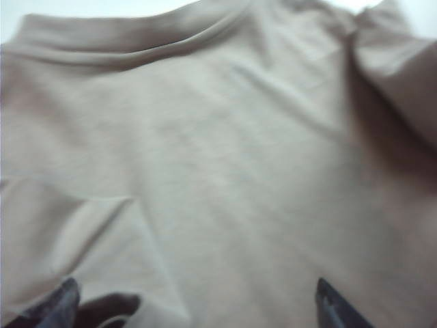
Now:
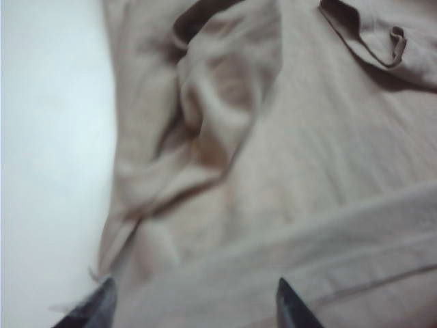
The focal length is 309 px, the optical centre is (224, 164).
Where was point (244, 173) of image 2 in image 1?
out of view
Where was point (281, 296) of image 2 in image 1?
on the gripper
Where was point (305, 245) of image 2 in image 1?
out of view
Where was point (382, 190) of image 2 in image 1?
out of view
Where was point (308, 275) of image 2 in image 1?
out of view
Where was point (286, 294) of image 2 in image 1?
on the gripper
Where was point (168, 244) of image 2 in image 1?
out of view
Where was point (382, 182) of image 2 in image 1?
out of view
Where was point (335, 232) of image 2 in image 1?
out of view
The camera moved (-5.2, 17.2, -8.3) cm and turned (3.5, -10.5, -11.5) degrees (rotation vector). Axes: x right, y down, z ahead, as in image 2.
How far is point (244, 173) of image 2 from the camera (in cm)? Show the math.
In image 1: out of view, so can't triangulate
Depth by eye ≈ 23.7 cm
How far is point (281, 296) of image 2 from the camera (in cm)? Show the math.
In image 1: it moves with the camera, so can't triangulate
Depth by eye ≈ 8.9 cm
